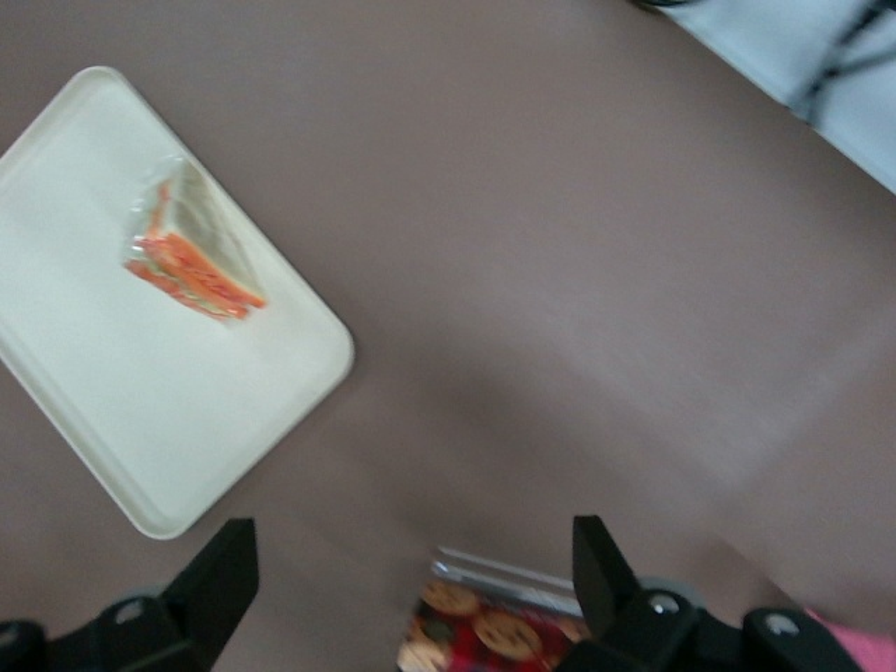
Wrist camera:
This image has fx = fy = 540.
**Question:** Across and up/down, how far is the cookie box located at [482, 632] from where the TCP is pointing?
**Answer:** The offset is 2.8 cm to the right and 17.7 cm down.

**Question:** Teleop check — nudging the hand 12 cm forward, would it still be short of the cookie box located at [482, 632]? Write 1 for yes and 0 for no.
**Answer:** 1

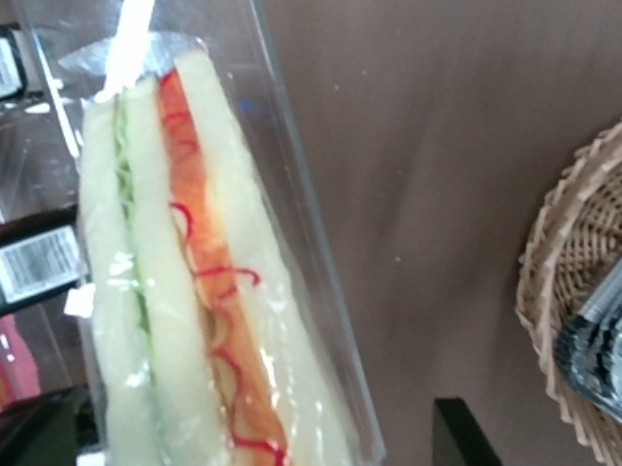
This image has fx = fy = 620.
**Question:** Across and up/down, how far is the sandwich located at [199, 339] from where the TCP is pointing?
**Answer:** The offset is 1.3 cm to the left and 2.0 cm up.

